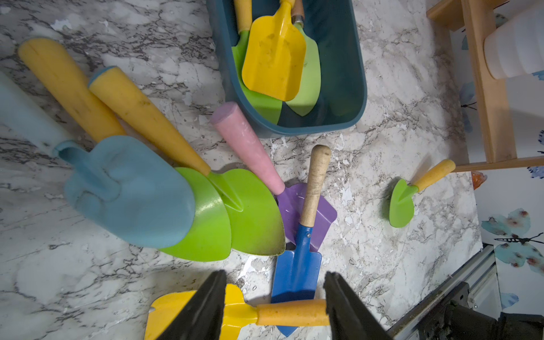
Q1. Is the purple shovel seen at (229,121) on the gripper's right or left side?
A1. left

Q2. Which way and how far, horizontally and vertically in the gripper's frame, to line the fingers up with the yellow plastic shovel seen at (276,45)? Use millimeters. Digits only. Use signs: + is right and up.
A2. (3, 112)

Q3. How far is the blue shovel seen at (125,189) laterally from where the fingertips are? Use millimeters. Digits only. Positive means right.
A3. -109

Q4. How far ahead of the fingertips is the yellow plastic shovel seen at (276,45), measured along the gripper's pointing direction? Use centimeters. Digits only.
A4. 19.1

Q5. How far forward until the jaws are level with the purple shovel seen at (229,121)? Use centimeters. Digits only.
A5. 8.6

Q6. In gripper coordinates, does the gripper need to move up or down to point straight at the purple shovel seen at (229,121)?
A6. up

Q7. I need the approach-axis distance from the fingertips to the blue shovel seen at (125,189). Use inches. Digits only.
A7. 2.3

